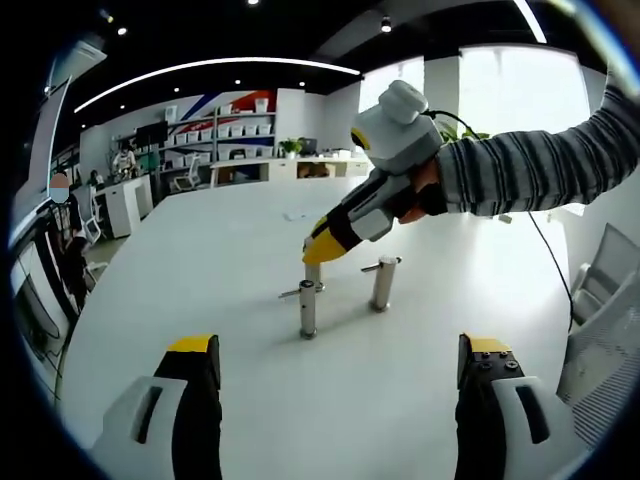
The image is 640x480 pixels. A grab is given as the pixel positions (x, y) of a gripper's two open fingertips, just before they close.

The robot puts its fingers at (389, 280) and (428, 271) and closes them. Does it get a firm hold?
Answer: No

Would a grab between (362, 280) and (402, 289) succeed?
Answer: Yes

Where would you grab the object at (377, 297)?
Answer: [[360, 279], [405, 287]]

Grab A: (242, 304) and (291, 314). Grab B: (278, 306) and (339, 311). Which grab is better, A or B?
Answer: B

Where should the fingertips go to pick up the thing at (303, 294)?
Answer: [[293, 308], [322, 311]]

